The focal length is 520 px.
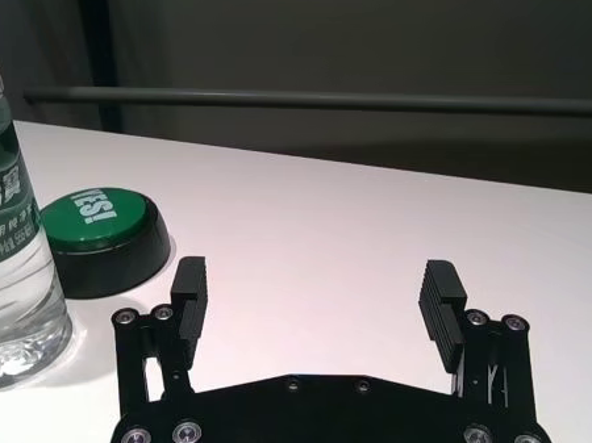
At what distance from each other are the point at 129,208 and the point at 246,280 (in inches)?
3.29

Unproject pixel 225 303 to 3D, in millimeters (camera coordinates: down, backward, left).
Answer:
(44, -283, 38)

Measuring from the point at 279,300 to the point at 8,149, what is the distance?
153mm

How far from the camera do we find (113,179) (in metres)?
0.403

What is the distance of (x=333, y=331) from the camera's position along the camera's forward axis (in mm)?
266

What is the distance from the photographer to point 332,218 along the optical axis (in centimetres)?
36.0

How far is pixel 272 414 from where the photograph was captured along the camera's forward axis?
10.4cm

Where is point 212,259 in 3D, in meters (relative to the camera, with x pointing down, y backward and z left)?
(0.023, -0.317, 0.051)

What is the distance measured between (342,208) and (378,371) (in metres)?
0.150

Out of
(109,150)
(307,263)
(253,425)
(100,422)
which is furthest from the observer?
(109,150)

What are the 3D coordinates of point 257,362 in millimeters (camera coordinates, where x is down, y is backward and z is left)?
(67, -247, 19)

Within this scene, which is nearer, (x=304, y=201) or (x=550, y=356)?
(x=550, y=356)

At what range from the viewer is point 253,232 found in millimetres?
345

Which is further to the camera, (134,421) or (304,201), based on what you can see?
(304,201)

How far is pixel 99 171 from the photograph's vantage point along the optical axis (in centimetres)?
41.3

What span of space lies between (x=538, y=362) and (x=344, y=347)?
3.67 inches

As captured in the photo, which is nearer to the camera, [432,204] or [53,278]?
[53,278]

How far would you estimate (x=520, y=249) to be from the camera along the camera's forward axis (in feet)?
1.091

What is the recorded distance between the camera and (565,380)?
0.243m

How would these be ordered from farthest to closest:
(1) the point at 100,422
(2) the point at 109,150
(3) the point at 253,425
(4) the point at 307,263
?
(2) the point at 109,150
(4) the point at 307,263
(1) the point at 100,422
(3) the point at 253,425

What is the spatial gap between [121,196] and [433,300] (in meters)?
0.223

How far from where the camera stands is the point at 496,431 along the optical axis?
0.347 feet

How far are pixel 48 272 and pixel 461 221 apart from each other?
0.261 metres
